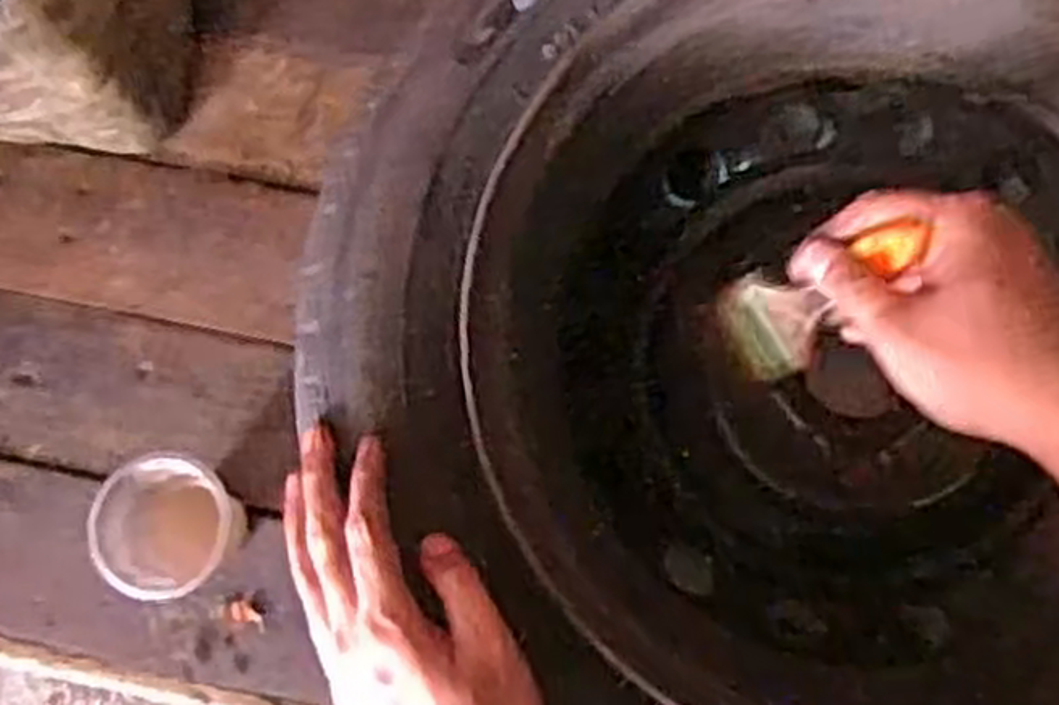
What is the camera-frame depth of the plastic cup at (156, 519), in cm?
67.6
